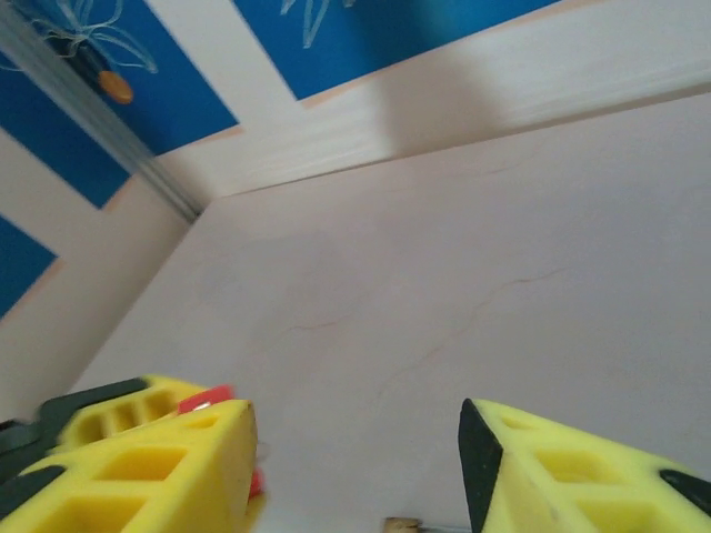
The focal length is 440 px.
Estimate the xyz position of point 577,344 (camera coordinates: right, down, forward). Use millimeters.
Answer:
(168, 59, 326)

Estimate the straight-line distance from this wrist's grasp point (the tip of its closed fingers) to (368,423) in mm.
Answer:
295

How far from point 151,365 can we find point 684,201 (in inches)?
25.02

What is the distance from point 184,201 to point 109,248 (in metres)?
0.18

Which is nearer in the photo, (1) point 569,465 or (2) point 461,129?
(1) point 569,465

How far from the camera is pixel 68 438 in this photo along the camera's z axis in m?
0.16

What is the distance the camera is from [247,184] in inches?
32.00

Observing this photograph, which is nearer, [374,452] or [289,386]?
[374,452]

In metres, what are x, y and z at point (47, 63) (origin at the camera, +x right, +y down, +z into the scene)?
(-0.500, -0.331, 0.706)

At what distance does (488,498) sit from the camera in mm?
76

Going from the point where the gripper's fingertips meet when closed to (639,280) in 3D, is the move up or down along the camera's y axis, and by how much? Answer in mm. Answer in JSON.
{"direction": "up", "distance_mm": 23}

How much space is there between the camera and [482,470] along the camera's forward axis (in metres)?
0.08

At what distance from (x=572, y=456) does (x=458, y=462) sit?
0.27 m

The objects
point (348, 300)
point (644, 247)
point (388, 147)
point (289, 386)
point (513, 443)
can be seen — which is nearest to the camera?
point (513, 443)

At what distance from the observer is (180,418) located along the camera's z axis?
81 millimetres

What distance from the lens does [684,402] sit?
0.27 meters

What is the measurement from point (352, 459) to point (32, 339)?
600mm

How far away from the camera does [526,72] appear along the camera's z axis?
1.588ft

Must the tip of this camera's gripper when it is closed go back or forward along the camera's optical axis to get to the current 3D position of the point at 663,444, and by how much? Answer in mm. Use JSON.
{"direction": "forward", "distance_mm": 166}

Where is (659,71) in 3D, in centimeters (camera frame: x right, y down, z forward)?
(31.0, -19.7, 43.7)

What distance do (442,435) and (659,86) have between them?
16.44 inches

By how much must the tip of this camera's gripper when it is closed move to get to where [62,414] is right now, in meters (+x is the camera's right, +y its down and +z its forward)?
(-0.111, 0.022, 0.069)

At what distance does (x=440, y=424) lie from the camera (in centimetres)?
33.9

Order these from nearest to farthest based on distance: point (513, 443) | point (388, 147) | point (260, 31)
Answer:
point (513, 443) < point (260, 31) < point (388, 147)

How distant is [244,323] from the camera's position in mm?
557

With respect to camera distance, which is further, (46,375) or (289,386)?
(46,375)

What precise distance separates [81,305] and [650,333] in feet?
2.64
